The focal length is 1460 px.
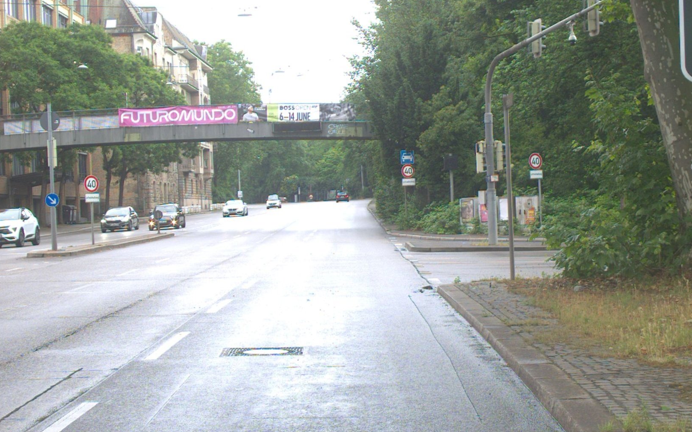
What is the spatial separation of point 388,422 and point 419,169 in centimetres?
5397

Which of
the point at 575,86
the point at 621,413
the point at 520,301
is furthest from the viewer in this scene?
the point at 575,86

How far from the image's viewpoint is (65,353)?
14.8 metres

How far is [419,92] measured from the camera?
2492 inches

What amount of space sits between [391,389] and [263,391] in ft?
3.37

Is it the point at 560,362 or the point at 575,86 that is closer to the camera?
the point at 560,362

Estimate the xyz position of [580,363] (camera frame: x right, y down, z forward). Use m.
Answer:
(1.97, 1.23, 12.27)

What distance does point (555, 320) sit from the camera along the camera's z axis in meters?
16.3

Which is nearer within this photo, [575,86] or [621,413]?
[621,413]

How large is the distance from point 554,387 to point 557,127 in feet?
176

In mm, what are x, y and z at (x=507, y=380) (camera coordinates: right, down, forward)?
(1349, 1363, 12196)

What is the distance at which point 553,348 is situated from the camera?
13.3 meters

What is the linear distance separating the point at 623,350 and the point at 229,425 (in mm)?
4500

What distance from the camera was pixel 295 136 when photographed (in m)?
76.5

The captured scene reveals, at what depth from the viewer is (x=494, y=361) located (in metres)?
13.3

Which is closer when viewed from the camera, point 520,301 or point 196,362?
point 196,362

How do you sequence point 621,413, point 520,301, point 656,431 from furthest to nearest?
1. point 520,301
2. point 621,413
3. point 656,431

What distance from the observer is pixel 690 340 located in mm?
13584

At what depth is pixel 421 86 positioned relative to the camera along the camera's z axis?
6212 cm

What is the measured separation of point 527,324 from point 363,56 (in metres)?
58.4

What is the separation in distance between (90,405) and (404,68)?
56.1 m

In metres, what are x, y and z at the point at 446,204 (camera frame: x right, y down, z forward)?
(4.27, -0.46, 61.79)

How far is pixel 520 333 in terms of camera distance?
15097 millimetres
